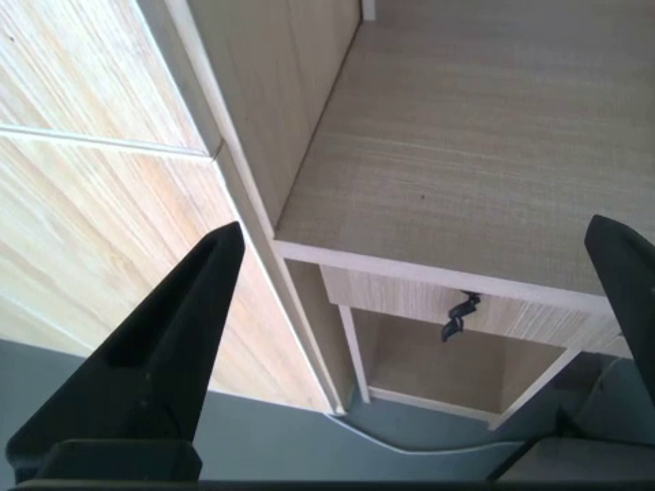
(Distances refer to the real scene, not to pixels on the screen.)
> what is distance between point (333, 426) and point (268, 348)
46.1 cm.
> what is distance between point (347, 314) and point (613, 337)
30.2 cm.
> what is distance between point (601, 45) and point (22, 409)
134.9 cm.
